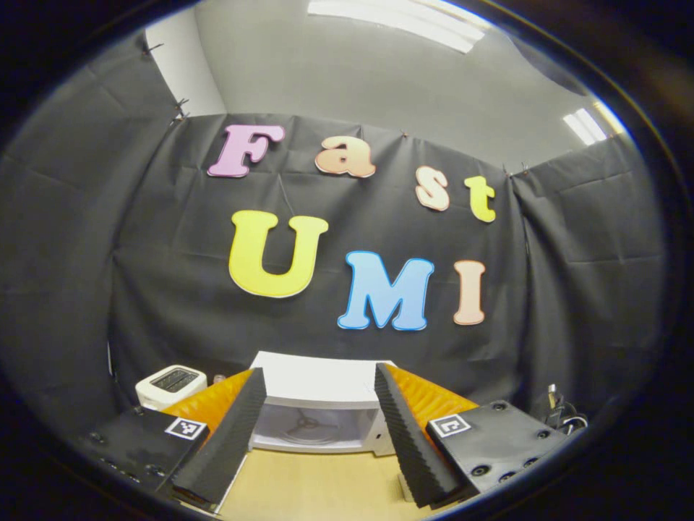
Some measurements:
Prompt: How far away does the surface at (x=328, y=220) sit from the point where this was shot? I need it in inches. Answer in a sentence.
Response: Along the camera's viewing axis, the surface at (x=328, y=220) is 33.3 in out.

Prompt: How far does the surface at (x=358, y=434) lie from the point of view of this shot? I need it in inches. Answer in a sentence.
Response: The camera is separated from the surface at (x=358, y=434) by 18.5 in.

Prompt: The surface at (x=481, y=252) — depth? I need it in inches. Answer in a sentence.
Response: The z-distance from the camera to the surface at (x=481, y=252) is 37.2 in.

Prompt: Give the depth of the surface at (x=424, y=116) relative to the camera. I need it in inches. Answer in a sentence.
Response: Relative to the camera, the surface at (x=424, y=116) sits at a depth of 69.0 in.

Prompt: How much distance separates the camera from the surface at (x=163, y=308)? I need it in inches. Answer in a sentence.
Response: The surface at (x=163, y=308) is at a depth of 23.7 in.

